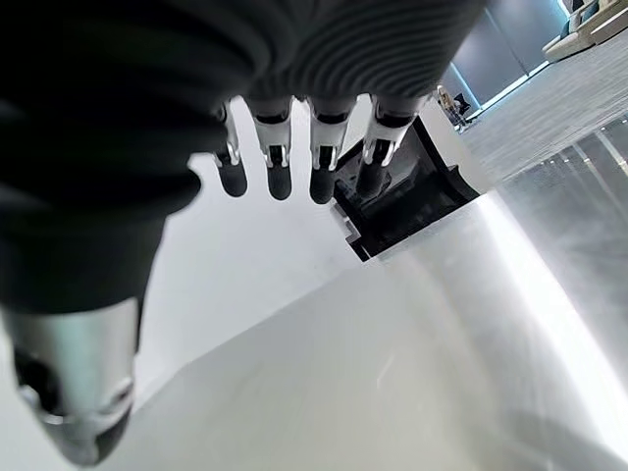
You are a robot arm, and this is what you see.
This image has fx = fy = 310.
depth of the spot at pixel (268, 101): 4.0 inches
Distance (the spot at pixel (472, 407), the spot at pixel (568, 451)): 2.3 inches
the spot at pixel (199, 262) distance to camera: 28.4 inches
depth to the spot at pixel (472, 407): 9.2 inches
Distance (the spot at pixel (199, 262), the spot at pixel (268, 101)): 26.1 inches
